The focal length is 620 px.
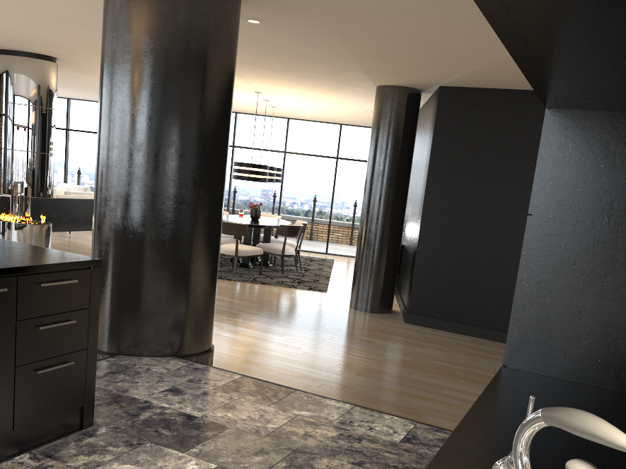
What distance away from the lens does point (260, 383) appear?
397 cm

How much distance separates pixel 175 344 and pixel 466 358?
9.90 ft

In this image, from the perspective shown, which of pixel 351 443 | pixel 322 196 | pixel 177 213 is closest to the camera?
pixel 351 443

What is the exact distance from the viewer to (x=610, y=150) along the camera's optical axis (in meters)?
1.84

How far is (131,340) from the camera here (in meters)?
4.26

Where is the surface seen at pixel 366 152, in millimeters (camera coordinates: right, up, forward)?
(1106, 1701, 13173)

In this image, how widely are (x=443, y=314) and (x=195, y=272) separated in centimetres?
369

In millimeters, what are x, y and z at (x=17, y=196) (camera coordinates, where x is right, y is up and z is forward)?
(-4004, 504, 8609)

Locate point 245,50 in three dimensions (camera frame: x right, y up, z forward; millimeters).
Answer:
(-675, 1828, 6434)

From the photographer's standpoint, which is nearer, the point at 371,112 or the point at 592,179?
the point at 592,179

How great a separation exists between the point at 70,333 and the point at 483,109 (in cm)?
534

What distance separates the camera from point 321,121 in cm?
1315

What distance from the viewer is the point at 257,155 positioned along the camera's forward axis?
43.8ft

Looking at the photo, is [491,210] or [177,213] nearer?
[177,213]

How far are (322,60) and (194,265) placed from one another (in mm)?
3023

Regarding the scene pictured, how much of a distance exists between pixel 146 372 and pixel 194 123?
1660 mm

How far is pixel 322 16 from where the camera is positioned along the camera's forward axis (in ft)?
15.6

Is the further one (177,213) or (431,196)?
(431,196)

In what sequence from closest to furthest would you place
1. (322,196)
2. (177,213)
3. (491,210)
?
(177,213) → (491,210) → (322,196)

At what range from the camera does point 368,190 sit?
25.2ft

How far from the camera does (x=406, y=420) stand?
3.60 m

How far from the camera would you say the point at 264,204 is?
13.4 metres

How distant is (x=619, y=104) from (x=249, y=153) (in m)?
11.9
